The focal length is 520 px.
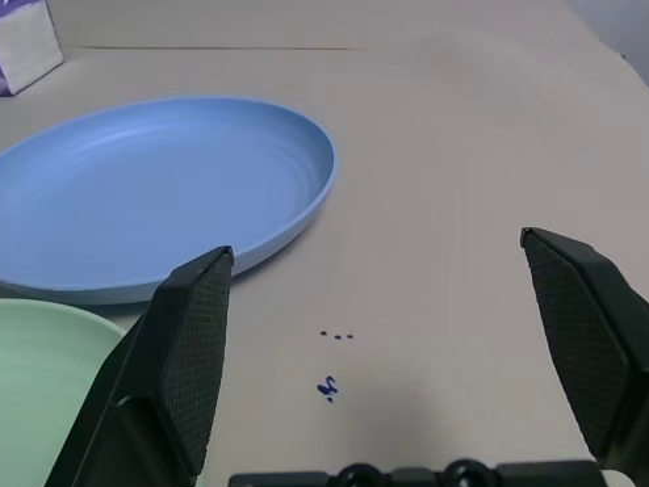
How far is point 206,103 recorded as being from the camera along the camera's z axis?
37.1 cm

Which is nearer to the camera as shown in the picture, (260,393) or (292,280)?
(260,393)

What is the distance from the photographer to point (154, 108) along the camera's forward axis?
1.211ft

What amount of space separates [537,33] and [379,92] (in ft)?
0.87

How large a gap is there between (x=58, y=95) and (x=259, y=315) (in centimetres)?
31.4

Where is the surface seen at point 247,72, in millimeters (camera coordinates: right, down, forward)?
(-67, -150, 450)

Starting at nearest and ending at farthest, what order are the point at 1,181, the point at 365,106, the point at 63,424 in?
the point at 63,424 → the point at 1,181 → the point at 365,106

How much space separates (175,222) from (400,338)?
0.15 meters

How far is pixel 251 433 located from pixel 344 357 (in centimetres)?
4.6

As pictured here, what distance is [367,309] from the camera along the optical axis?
0.722 ft

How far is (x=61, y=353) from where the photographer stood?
0.19 m

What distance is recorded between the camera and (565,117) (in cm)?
36.4

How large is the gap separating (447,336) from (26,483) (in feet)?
0.49

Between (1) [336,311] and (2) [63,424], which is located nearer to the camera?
(2) [63,424]

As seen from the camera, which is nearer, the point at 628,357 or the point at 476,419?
the point at 628,357

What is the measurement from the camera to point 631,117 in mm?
362

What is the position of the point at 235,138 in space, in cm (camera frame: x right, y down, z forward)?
(-6.1, -7.2, 35.5)

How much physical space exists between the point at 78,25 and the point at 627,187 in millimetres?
586

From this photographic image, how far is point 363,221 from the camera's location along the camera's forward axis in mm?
272

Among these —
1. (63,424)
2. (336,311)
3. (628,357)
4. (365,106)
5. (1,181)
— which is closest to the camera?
(628,357)

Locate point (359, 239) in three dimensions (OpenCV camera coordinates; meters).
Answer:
(0.018, -0.002, 0.260)

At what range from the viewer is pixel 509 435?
6.75 inches

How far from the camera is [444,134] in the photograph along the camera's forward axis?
35.0cm
